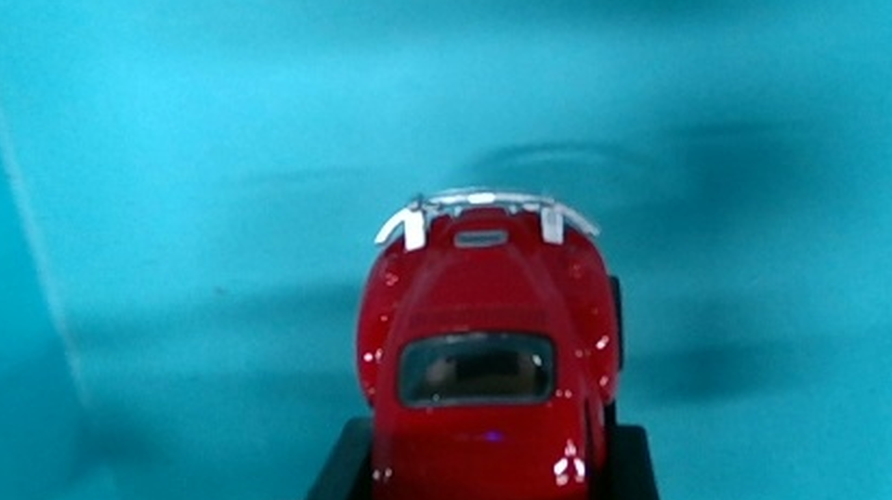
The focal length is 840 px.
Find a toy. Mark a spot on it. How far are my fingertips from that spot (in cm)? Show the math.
Where the fingertips would meet: pixel (500, 472), depth ≈ 16.4 cm
Toy: pixel (490, 332), depth ≈ 13.4 cm
Ahead = object depth - fingertip depth = 13.4 - 16.4 = -3.0 cm
Right of the fingertips ≈ 0.0 cm
Down from the fingertips ≈ -3.4 cm
Total distance = sqrt(ahead^2 + right^2 + down^2) = sqrt((-3.0)^2 + 0.0^2 + (-3.4)^2) = 4.5 cm
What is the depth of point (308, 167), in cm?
18.6
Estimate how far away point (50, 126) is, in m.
0.18
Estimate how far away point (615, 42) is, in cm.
17.9
